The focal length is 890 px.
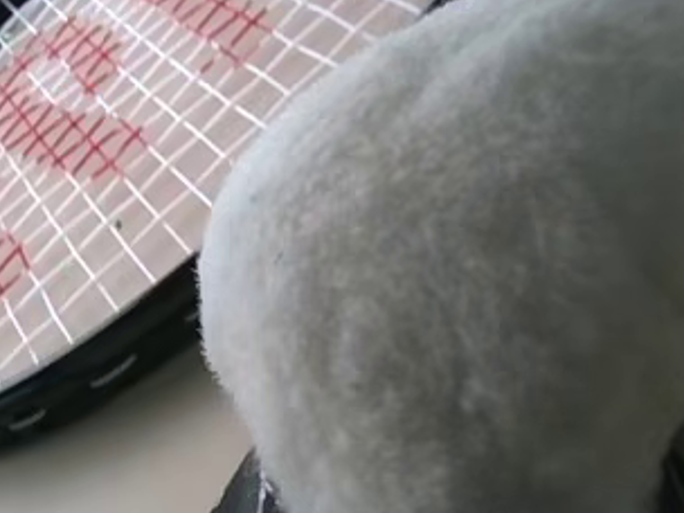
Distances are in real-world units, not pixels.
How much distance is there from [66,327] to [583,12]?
0.214 m

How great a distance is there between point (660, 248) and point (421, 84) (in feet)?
0.068

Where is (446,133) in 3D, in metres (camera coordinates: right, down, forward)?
(0.007, -0.008, 0.062)

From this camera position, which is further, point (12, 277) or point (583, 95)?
point (12, 277)

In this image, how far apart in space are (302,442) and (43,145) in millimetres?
285

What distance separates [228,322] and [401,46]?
0.084ft

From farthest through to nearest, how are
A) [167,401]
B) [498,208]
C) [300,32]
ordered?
[300,32] → [167,401] → [498,208]

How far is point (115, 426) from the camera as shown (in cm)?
22.8

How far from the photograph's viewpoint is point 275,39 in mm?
281

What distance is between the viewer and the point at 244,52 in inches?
11.27

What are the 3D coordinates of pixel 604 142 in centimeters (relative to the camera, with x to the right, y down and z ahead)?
(1.8, -0.8, 6.2)

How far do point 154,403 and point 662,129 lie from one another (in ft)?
0.598

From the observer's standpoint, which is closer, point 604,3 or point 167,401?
point 604,3

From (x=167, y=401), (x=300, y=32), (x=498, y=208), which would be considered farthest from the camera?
(x=300, y=32)

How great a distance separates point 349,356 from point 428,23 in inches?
1.18

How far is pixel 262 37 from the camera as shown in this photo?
0.939 feet

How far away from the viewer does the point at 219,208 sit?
69 mm

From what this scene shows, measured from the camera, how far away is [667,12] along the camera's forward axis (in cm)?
7.1

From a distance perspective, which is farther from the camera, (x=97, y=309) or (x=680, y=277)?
(x=97, y=309)

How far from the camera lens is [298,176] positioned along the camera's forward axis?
0.064 metres

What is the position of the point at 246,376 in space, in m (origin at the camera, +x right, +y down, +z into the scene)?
(-0.007, 0.009, 0.063)

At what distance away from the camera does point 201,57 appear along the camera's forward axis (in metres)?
0.298

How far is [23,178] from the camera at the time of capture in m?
0.316
